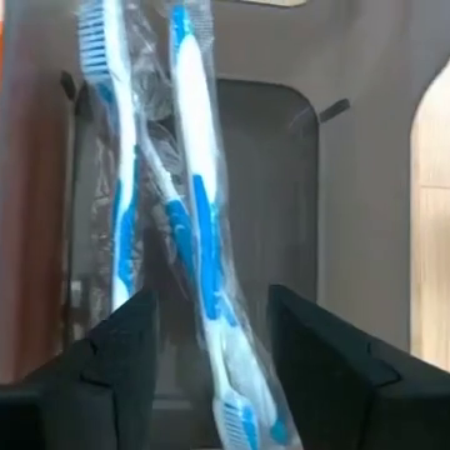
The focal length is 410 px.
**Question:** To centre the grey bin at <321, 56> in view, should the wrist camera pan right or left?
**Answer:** right

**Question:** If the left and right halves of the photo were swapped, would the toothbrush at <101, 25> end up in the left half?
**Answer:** no

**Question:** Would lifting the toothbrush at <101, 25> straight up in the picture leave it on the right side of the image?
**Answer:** no

